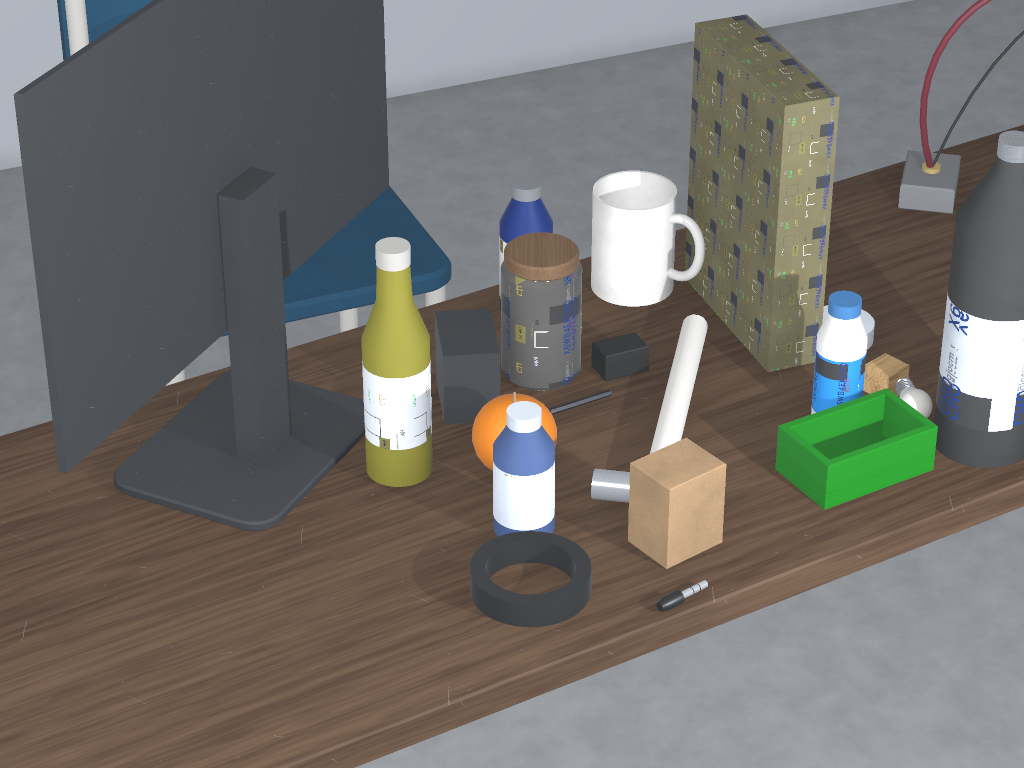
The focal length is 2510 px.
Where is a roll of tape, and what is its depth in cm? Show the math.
Pixel: (530, 604)
Edge pixels: (470, 579), (590, 579)
Size in the image = 590 − 470 = 120 px
Physical size ≈ 10.0 cm
Distance from the camera = focal length × physical size / size in the image = 2510 × 10.0 / 120 = 209.2 cm
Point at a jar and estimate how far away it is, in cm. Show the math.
Pixel: (541, 311)
Edge pixels: (541, 232), (541, 390)
Size in the image = 390 − 232 = 158 px
Physical size ≈ 14.9 cm
Distance from the camera = focal length × physical size / size in the image = 2510 × 14.9 / 158 = 236.7 cm
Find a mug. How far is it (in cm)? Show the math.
Pixel: (638, 238)
Edge pixels: (648, 172), (648, 304)
Size in the image = 304 − 172 = 132 px
Physical size ≈ 13.4 cm
Distance from the camera = focal length × physical size / size in the image = 2510 × 13.4 / 132 = 254.8 cm
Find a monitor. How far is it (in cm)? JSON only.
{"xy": [201, 235], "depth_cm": 211.6}
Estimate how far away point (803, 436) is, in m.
2.257
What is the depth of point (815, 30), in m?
5.216
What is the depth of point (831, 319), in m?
2.270
